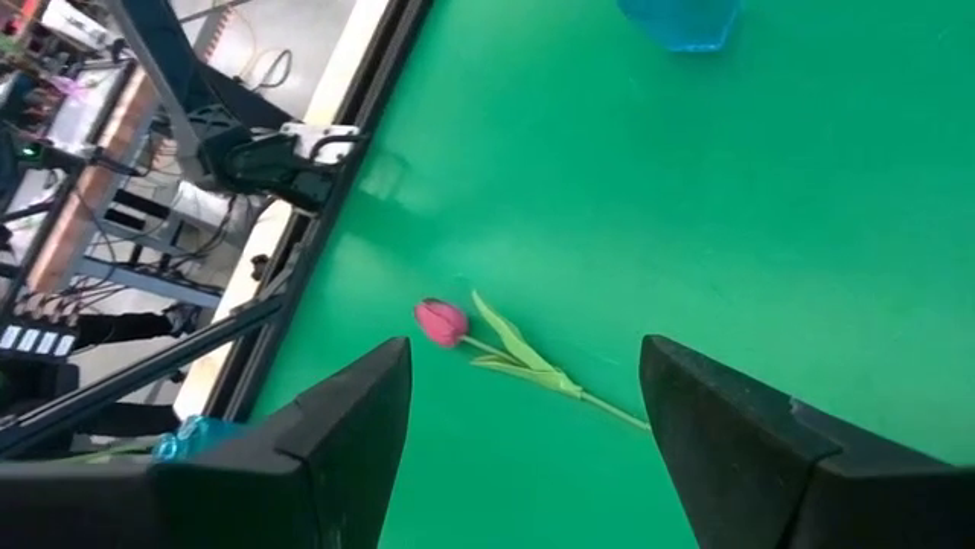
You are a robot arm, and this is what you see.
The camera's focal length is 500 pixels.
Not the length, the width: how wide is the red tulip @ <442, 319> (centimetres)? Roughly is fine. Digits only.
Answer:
3
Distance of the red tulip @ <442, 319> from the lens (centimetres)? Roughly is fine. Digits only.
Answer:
39
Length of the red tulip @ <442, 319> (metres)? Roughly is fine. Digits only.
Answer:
0.05
